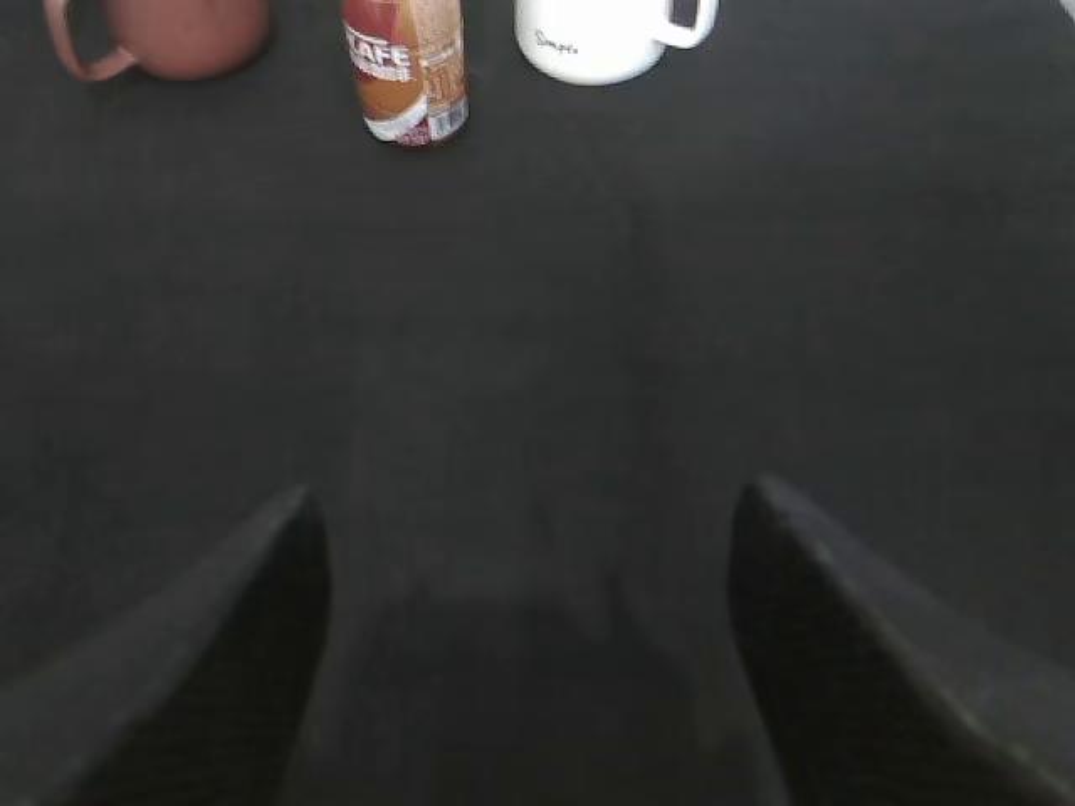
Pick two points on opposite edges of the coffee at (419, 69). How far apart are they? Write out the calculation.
True span ≈ 4.4 cm
Endpoints: (356, 75), (463, 66)
Apparent span = √((463 - 356)² + (75 - 66)²) = 107 px
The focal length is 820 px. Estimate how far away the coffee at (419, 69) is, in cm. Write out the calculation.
Depth = focal length × true span / apparent span = 820 × 4.4 / 107 = 33.7 cm
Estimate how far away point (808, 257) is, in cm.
32.6
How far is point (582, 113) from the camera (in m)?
0.39
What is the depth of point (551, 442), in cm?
27.7
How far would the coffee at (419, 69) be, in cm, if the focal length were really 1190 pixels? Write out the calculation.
Depth = focal length × true span / apparent span = 1190 × 4.4 / 107 = 48.9 cm
